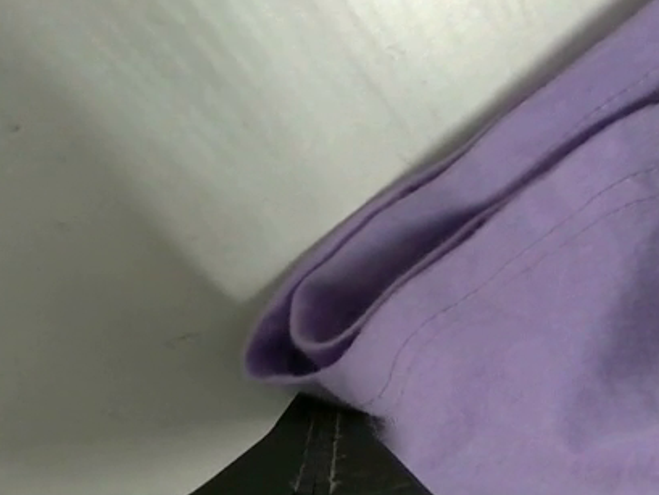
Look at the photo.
Tell me which way, left or right, the TCP should go for the purple cloth at (617, 303). -> right
In the direction the fingers point, how far is the purple cloth at (617, 303) ahead of the jaws (mm)? -> 16 millimeters
